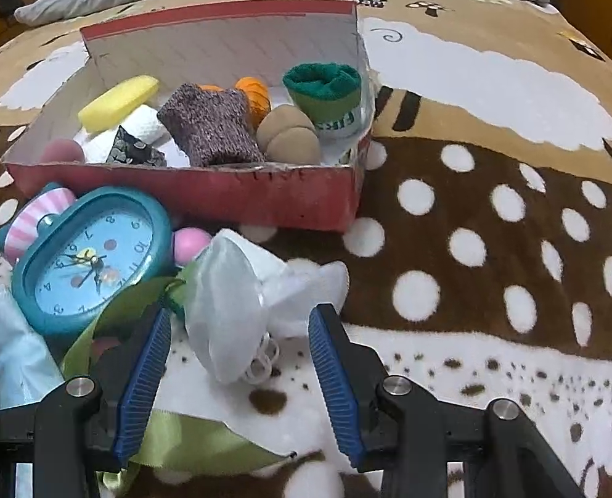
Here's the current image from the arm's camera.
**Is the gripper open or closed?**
The gripper is open, with a gap between its two fingers.

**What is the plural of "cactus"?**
Cacti or cactuses

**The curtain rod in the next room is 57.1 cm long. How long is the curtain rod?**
57.1 cm

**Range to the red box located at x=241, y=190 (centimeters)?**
~20.8 cm

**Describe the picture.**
A two-fingered gripper reaches toward a white, filmy item on a patterned blanket, near a small clock and an open box of assorted small items.

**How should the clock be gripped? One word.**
Gently

